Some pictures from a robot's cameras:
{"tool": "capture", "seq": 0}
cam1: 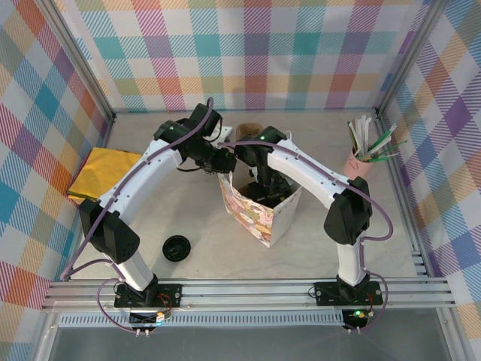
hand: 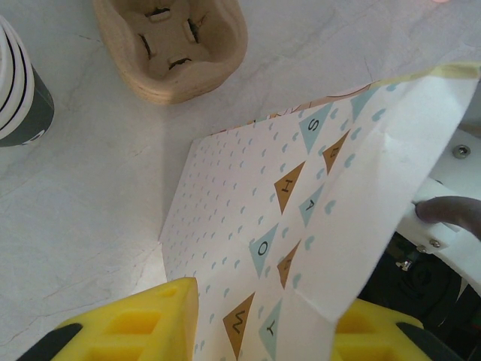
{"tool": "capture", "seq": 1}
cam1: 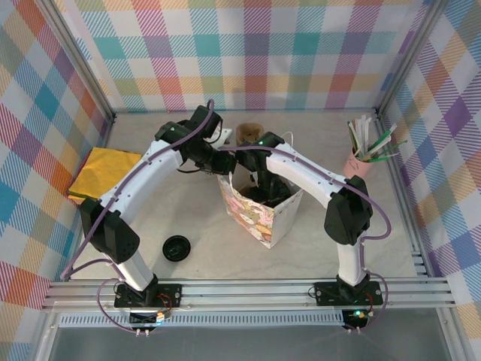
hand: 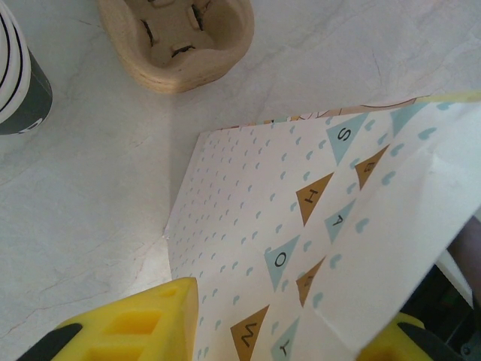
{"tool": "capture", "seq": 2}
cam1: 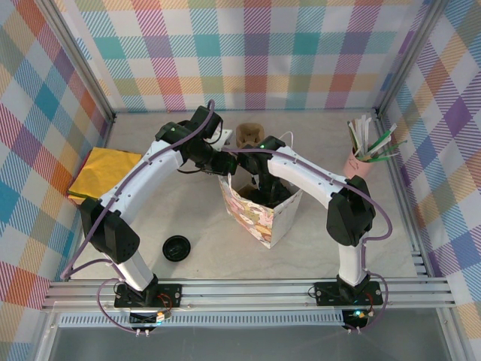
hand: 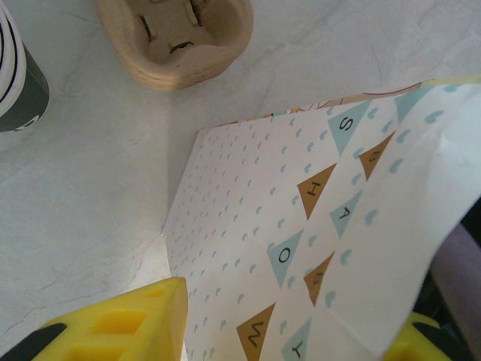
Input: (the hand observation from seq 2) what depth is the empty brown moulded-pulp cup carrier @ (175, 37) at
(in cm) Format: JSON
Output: {"value_cm": 24.6}
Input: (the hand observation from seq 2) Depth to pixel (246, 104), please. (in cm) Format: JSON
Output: {"value_cm": 31.1}
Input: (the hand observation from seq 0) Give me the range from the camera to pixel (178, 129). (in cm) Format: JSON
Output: {"value_cm": 30.1}
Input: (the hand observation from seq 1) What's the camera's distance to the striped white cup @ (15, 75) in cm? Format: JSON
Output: {"value_cm": 14.9}
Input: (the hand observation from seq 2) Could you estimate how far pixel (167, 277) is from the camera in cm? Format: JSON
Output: {"value_cm": 29.5}
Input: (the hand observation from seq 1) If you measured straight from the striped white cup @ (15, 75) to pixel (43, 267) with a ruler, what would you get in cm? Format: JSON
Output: {"value_cm": 18.2}
